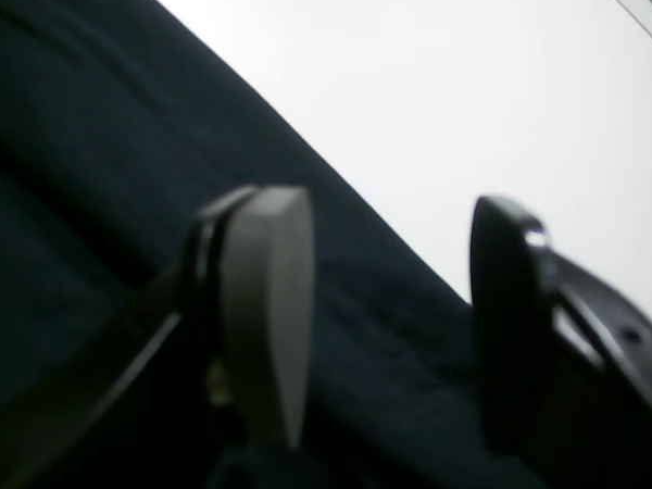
Which is at less depth: pixel column 331, row 237 or pixel column 542, row 59?
A) pixel column 542, row 59
B) pixel column 331, row 237
Answer:
B) pixel column 331, row 237
hey which is further back, pixel column 437, row 5 or pixel column 366, row 258
A) pixel column 437, row 5
B) pixel column 366, row 258
Answer:
A) pixel column 437, row 5
Say which is more distant from the camera: pixel column 625, row 86 or pixel column 381, row 250.
A) pixel column 625, row 86
B) pixel column 381, row 250
Answer:
A) pixel column 625, row 86
Please report the distance between the lens and pixel column 101, row 62.
A) 25.2cm
B) 47.2cm
Answer:
A) 25.2cm
Let me check the distance from pixel column 542, row 59 to pixel column 437, row 5.
A) 8.9cm
B) 15.5cm
C) 27.0cm
Answer:
A) 8.9cm
